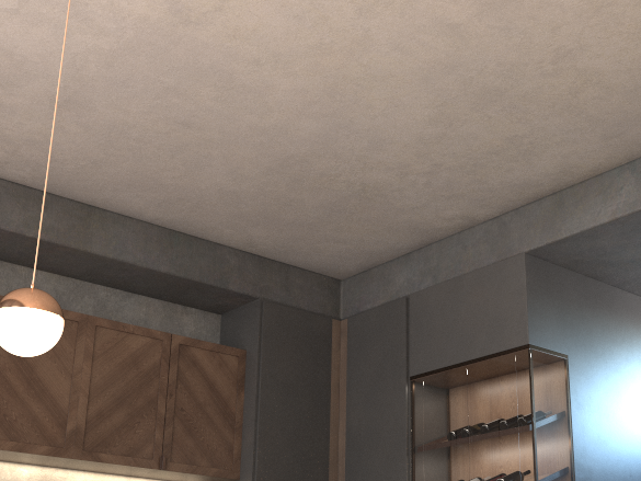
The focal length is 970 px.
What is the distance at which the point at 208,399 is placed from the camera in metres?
6.20

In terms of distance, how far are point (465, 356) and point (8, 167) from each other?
285 centimetres

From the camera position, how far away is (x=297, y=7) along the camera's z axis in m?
4.06

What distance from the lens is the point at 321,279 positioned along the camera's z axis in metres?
6.90

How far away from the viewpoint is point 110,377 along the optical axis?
5829 mm

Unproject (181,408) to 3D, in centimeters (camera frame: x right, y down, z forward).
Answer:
(-87, 105, 606)

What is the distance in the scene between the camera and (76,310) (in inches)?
244

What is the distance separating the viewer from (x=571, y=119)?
15.8ft

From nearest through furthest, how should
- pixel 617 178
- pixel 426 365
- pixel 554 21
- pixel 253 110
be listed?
pixel 554 21
pixel 253 110
pixel 617 178
pixel 426 365

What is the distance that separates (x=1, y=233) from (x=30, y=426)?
3.62ft

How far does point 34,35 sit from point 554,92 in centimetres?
237

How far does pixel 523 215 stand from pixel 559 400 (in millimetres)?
1116

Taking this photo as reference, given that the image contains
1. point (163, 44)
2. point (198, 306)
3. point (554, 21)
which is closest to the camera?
point (554, 21)

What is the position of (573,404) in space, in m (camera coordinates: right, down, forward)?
(1.48, 0.96, 5.53)

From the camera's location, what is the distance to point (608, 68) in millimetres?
4388

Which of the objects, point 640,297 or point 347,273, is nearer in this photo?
point 640,297

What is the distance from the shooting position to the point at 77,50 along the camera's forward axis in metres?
4.42

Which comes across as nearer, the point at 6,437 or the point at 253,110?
the point at 253,110

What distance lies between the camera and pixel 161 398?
5990mm

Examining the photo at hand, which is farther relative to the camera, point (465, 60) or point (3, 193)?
point (3, 193)

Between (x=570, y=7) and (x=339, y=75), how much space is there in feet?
3.60

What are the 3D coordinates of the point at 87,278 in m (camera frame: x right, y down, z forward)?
(-1.49, 0.25, 6.26)

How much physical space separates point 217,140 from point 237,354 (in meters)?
1.82
